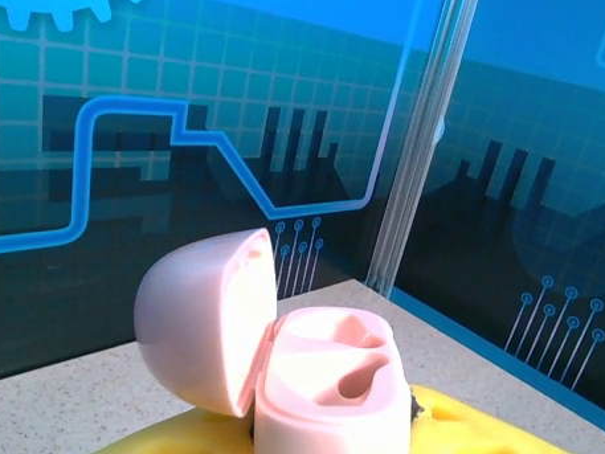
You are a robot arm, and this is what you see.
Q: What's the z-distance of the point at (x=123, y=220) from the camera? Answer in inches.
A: I'd say 22 inches.
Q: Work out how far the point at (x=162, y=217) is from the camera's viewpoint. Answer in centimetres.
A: 60 centimetres from the camera.
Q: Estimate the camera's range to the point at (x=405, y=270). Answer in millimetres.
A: Around 938 millimetres.
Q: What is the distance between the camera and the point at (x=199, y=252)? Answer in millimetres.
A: Estimated at 74 millimetres.
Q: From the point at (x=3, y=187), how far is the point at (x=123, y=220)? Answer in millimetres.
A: That's roughly 125 millimetres.
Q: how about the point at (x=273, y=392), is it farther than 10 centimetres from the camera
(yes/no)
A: No
